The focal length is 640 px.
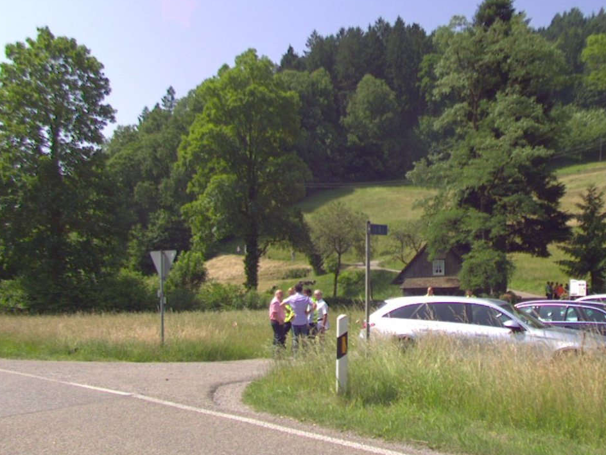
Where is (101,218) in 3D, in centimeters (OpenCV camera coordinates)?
(-1343, -49, 4490)

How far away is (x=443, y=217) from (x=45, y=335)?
2964 cm

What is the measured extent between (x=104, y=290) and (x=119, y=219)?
5235 millimetres

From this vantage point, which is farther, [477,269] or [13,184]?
[13,184]

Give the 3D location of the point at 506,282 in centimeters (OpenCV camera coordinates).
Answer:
(1533, 400, 4664)

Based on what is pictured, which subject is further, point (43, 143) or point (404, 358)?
point (43, 143)

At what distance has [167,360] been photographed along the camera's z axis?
43.9ft

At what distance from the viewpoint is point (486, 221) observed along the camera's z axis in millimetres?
41747

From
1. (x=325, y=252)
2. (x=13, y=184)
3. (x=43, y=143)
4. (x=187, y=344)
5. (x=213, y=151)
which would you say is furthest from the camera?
(x=325, y=252)

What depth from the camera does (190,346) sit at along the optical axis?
15190 mm

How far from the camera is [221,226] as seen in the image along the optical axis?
49.7 metres

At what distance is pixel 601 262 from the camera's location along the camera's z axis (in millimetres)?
39921

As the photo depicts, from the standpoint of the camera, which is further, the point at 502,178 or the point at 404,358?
the point at 502,178

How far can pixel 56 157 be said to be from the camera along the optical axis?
42858mm

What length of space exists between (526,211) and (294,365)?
114 feet

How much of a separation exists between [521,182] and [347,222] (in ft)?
91.2

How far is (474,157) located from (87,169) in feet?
91.3

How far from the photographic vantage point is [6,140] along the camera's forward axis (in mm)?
51258

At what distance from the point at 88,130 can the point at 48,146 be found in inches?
115

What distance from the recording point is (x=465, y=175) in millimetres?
44421

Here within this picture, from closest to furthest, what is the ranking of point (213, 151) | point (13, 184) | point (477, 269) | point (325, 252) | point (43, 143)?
1. point (477, 269)
2. point (13, 184)
3. point (43, 143)
4. point (213, 151)
5. point (325, 252)

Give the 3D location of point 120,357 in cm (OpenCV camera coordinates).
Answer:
(-392, 276, 1422)

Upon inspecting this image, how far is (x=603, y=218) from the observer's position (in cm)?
4138
